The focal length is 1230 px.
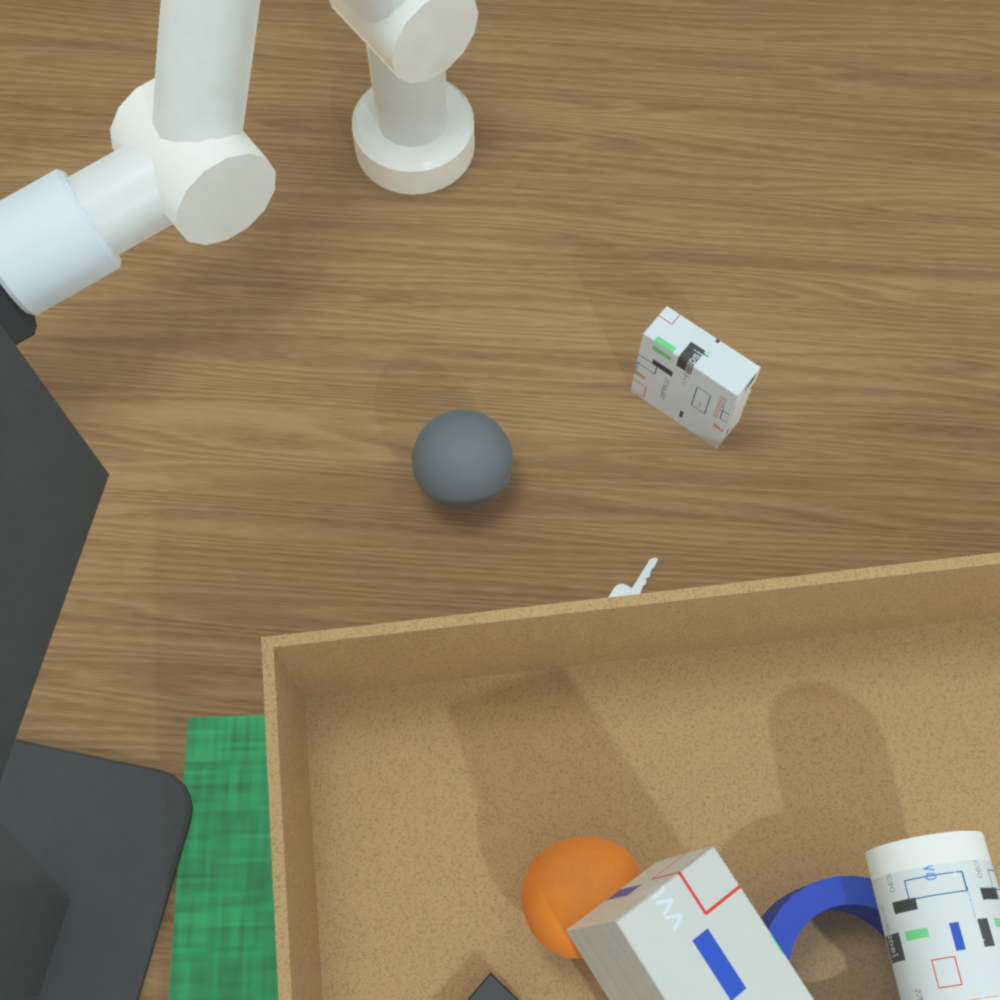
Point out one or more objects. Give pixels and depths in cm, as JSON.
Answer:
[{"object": "ball", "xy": [462, 460], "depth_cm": 77.5}]

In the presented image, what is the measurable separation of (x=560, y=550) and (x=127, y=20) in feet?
1.865

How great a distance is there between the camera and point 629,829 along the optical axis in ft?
2.452

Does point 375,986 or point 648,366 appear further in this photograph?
point 648,366

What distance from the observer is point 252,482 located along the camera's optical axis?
2.750ft

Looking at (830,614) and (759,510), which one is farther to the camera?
(759,510)

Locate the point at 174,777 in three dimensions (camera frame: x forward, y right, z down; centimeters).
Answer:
(75.3, -19.9, 17.0)

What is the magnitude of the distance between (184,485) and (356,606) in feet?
0.487

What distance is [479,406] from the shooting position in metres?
0.861

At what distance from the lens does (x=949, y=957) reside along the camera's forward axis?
61.6 cm

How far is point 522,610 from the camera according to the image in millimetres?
678

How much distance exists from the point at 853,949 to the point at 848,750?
0.117 meters

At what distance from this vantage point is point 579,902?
0.664 metres

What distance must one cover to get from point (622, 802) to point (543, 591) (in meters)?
0.145

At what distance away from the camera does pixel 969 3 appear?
1.002 metres

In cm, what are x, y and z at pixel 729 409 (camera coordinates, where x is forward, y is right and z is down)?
(79.4, 14.8, -5.8)

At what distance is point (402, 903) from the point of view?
731 mm
